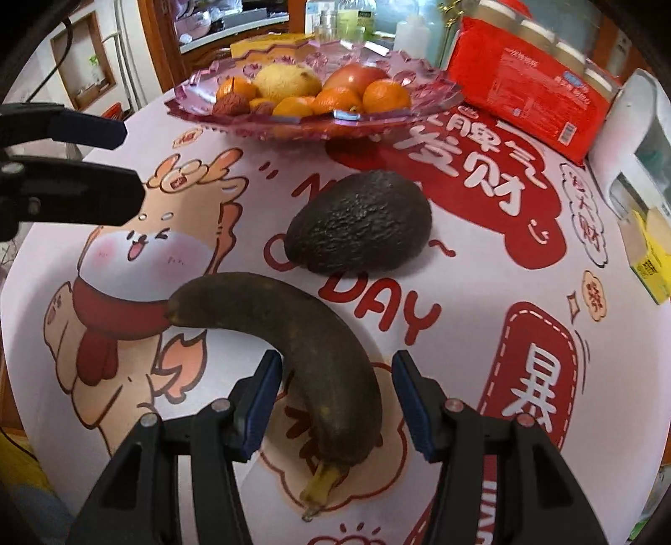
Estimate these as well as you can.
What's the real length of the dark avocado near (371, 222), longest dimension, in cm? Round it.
Approx. 7 centimeters
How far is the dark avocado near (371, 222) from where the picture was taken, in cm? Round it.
Approx. 12 centimeters
